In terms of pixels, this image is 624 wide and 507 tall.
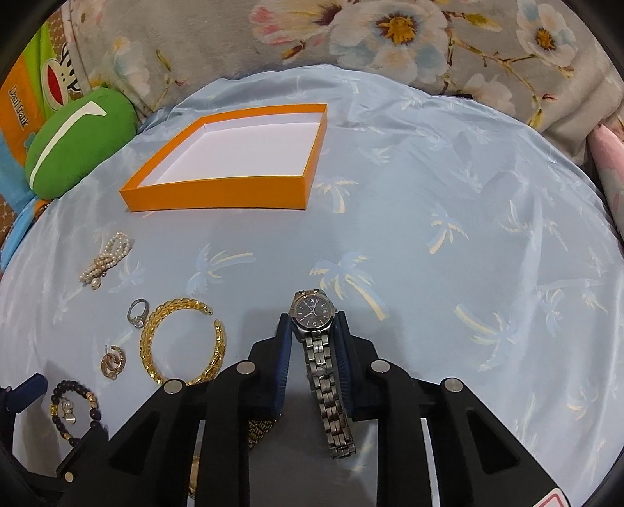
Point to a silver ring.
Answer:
[139,312]

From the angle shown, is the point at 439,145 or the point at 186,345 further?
the point at 439,145

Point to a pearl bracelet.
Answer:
(107, 257)

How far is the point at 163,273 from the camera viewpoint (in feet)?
0.510

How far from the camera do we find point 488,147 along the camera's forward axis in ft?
0.758

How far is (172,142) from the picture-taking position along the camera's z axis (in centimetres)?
26.5

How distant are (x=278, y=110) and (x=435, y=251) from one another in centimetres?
29.0

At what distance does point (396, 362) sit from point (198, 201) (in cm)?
19.6

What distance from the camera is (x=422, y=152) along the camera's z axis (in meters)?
0.242

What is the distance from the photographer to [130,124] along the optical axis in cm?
38.4

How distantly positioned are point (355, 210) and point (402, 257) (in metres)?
0.056

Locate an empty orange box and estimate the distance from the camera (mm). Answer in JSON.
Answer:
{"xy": [218, 193], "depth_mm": 183}

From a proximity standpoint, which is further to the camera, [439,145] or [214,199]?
[439,145]

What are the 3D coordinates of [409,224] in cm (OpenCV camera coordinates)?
(7.3, -2.9, 17.4)

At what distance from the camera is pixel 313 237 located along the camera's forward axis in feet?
0.557

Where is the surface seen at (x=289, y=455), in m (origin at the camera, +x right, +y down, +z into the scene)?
(-0.011, 0.089, 0.085)

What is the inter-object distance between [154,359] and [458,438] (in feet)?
0.503

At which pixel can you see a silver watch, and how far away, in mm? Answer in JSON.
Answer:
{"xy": [314, 308], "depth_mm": 118}

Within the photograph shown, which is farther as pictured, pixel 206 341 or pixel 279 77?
pixel 279 77

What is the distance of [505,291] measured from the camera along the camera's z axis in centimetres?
12.9

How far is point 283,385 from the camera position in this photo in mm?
78

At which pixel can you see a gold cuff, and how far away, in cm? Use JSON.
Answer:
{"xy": [183, 343], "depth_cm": 12.2}
